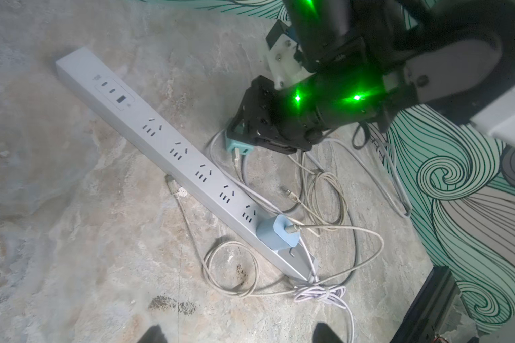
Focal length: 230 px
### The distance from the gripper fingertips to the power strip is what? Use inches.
10.0 inches

